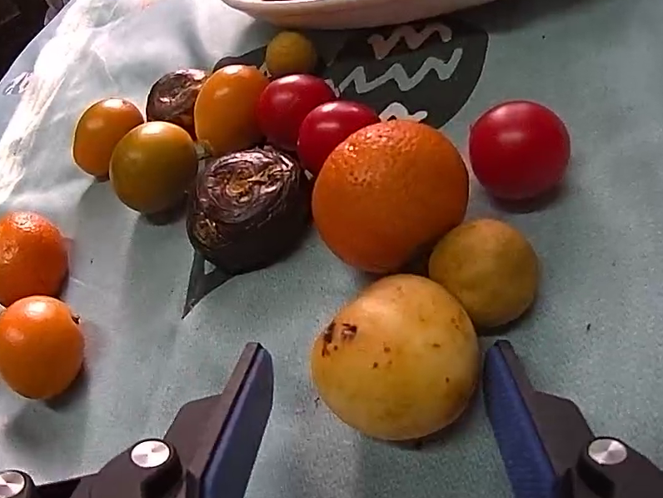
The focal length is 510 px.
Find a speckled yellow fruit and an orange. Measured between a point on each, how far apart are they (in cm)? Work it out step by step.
Speckled yellow fruit: at (394, 364), depth ≈ 10.4 cm
Orange: at (394, 187), depth ≈ 12.9 cm
Offset in the image plane ≈ 3.8 cm
Depth offset = 12.9 − 10.4 = 2.5 cm
Total distance = √(offset in the image plane² + depth offset²) = √(3.8² + 2.5²) = 4.5 cm
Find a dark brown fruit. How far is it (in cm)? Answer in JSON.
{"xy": [251, 202], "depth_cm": 16.3}
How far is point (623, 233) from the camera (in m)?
0.136
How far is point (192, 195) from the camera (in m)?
0.172
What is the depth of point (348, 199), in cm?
13.3
